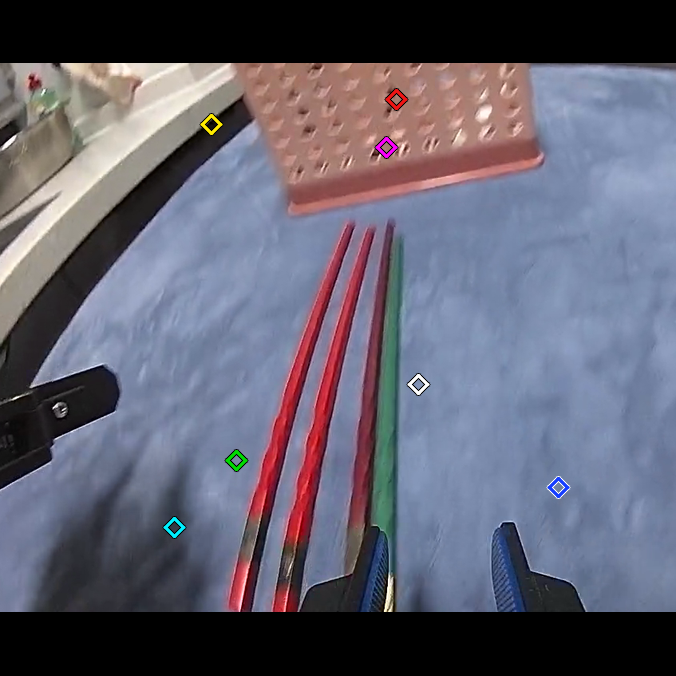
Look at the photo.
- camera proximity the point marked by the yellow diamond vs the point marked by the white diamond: point marked by the white diamond
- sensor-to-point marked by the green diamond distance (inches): 9
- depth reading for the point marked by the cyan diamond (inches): 8
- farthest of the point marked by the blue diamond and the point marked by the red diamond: point marked by the red diamond
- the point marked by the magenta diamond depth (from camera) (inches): 12
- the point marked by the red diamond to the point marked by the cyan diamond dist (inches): 11
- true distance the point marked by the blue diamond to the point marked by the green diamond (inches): 6
